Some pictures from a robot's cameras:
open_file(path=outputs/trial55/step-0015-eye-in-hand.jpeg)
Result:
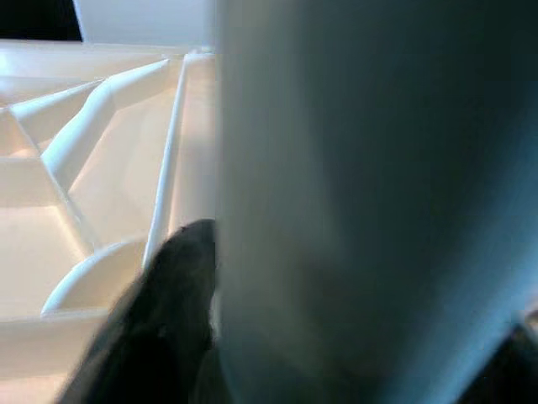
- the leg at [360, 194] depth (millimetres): 63
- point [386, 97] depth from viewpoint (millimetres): 62
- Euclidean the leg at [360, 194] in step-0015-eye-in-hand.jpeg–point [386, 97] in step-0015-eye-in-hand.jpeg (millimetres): 19
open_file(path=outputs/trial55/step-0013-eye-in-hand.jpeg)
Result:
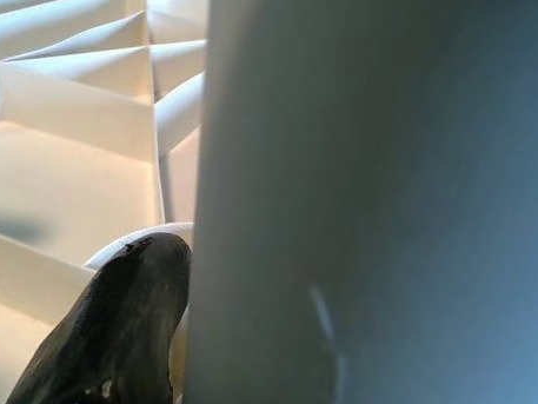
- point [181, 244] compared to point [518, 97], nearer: point [518, 97]
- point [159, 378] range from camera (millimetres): 69
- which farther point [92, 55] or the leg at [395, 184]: point [92, 55]
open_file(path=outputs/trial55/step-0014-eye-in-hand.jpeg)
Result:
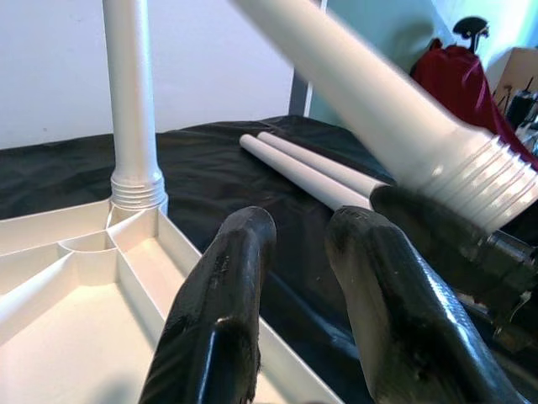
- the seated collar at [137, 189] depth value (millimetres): 335
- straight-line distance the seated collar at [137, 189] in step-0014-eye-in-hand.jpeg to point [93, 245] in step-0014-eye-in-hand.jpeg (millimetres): 68
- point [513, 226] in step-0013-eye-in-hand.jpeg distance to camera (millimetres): 52
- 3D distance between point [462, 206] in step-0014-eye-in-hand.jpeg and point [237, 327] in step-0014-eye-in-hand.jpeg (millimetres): 142
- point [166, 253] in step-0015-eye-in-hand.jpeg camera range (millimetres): 71
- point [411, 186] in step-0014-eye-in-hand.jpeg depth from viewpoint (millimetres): 180
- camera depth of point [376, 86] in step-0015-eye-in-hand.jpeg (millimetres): 63
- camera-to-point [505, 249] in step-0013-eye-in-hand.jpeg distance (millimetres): 53
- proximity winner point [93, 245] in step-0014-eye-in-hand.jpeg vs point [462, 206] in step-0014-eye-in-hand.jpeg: point [462, 206] in step-0014-eye-in-hand.jpeg
